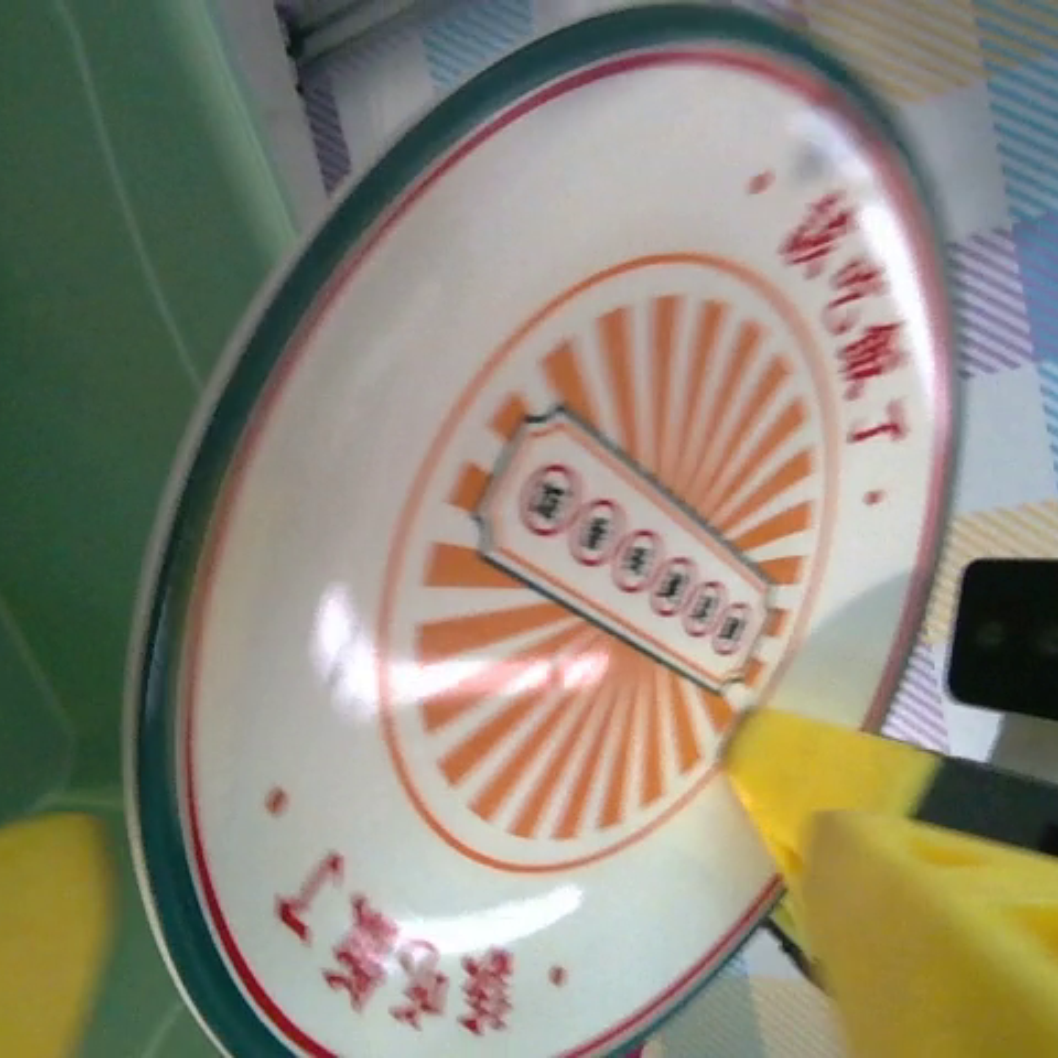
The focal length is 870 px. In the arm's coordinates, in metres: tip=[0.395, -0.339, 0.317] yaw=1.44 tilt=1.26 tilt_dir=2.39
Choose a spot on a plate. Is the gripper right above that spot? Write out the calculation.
Plate: pixel (569, 457)
Where the gripper would land: (236, 869)
Error right in the image ≈ 0.023 m
Error up in the image ≈ 0.058 m
Image right, in the arm's axes = (cos(yaw), sin(yaw)) = (cos(1.44), sin(1.44)) = (0.130, 0.991)
Image up, in the arm's axes = (-sin(yaw), cos(yaw)) = (-0.991, 0.130)
Move = error right × image right + error up × image up = 0.023 × (0.130, 0.991) + 0.058 × (-0.991, 0.130) = (-0.054, 0.030) m
Target = tip + move = (0.395, -0.339) + (-0.054, 0.030) = (0.341, -0.309) m
Length of the move = √((-0.054)² + 0.030²) = 0.062 m
Lined up (within 0.02 m)? 0.062 ≥ 0.02, so no
